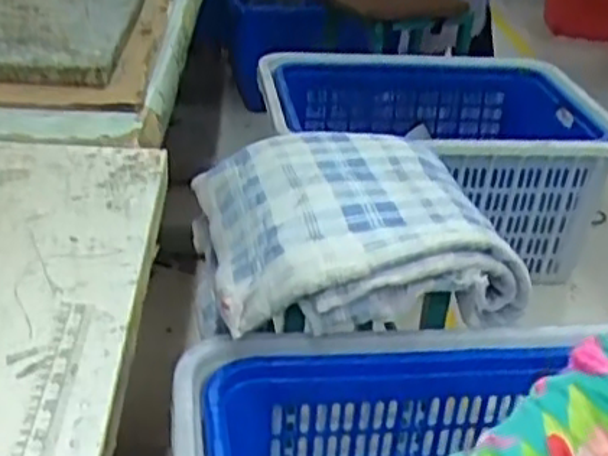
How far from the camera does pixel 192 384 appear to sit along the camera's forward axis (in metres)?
1.105

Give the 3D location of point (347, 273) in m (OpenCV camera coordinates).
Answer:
(0.057, 0.059, 1.084)

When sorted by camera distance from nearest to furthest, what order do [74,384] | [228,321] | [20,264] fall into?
[74,384]
[20,264]
[228,321]

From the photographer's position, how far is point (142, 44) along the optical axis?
1.198m

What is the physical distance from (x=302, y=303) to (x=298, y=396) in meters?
0.146

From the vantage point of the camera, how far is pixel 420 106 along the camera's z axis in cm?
229.1

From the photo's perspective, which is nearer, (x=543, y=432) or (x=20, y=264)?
(x=543, y=432)

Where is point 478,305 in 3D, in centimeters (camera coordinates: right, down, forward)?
(25.1, 11.1, 119.1)

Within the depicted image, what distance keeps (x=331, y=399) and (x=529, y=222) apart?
3.249 feet

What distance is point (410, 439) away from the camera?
1214 mm

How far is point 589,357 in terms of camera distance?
338 millimetres

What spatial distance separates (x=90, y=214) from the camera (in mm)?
721

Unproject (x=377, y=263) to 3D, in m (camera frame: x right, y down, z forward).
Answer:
(0.097, 0.047, 1.094)

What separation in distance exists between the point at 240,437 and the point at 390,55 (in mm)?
1411

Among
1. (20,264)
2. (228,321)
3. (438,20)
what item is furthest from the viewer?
(438,20)

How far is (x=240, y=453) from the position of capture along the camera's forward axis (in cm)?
117.4

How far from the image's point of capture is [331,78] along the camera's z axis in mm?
2233

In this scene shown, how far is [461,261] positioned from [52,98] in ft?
1.856

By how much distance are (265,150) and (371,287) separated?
0.350m

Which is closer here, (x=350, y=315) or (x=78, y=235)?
(x=78, y=235)

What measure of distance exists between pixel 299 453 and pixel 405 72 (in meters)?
1.397

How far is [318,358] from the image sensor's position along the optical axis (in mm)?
1139

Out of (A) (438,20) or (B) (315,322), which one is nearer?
(B) (315,322)
